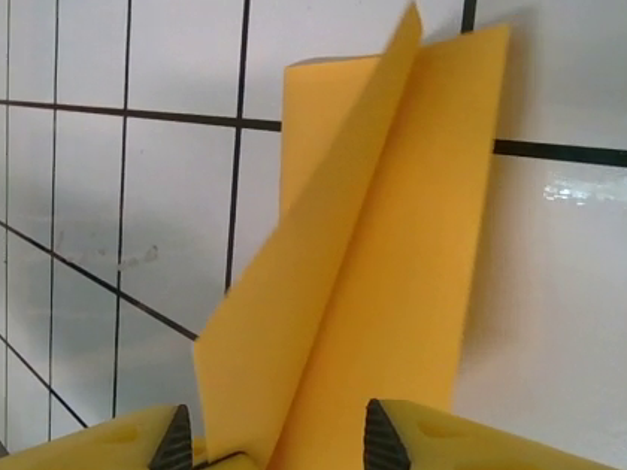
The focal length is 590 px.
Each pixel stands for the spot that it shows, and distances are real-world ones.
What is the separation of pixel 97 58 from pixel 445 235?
246 mm

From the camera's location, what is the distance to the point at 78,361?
1.225ft

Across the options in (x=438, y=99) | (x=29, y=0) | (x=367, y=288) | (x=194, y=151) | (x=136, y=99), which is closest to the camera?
(x=438, y=99)

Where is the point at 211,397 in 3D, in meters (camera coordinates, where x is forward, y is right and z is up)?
(0.175, -0.031, -0.048)

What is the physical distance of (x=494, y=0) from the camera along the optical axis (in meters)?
0.158

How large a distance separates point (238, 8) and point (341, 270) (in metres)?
0.116

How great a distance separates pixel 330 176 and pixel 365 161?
1.3cm

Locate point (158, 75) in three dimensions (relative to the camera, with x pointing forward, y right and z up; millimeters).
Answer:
(280, -75, 78)

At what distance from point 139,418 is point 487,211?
0.114 metres

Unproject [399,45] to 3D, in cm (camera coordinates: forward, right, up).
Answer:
(16.4, 2.4, 5.3)

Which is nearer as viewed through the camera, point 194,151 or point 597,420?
point 597,420

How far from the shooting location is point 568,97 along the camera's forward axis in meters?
0.147

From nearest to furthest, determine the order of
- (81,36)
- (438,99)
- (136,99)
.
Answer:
(438,99), (136,99), (81,36)

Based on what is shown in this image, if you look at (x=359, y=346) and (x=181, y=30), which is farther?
(x=181, y=30)

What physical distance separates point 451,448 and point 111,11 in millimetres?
308

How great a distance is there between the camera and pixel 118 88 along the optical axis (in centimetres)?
31.1

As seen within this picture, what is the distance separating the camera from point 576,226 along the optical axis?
14.8 cm

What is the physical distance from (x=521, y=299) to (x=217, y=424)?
96 mm

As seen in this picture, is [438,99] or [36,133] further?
[36,133]

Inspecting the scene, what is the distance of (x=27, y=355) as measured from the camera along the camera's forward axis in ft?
1.461

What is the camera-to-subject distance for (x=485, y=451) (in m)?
0.074

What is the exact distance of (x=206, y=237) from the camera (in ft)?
0.854

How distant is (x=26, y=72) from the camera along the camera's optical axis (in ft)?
1.352
